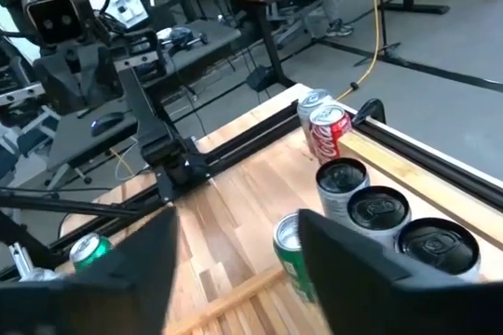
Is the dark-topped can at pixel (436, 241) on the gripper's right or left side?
My answer: right.

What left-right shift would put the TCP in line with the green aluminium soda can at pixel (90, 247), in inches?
Just about 8.4 in left.

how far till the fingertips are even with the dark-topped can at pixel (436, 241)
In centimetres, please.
Approx. 11.0 cm.

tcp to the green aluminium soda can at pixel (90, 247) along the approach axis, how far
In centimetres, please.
Approx. 30.6 cm.

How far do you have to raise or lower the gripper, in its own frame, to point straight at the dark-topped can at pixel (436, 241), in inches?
You'd move 3.4 in down.

